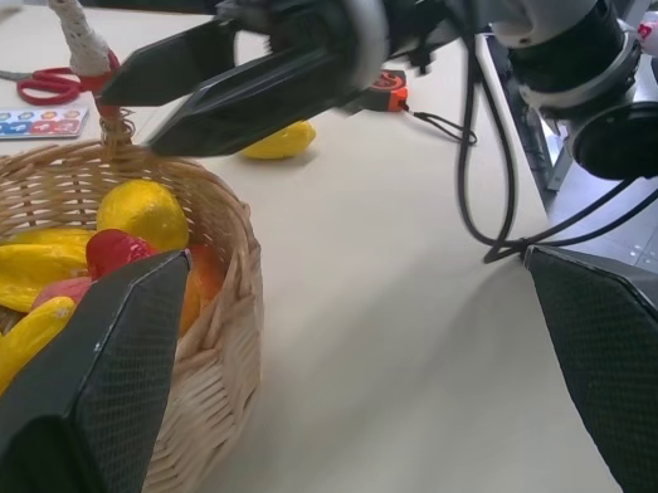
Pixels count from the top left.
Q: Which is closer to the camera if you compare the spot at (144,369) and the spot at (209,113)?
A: The spot at (144,369) is closer.
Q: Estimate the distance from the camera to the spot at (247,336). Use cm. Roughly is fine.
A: About 23 centimeters from the camera.
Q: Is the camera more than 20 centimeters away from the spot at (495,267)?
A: yes
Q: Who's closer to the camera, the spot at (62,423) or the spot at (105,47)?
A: The spot at (62,423) is the nearer one.
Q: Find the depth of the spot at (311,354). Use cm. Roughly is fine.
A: The spot at (311,354) sits about 31 centimeters away.
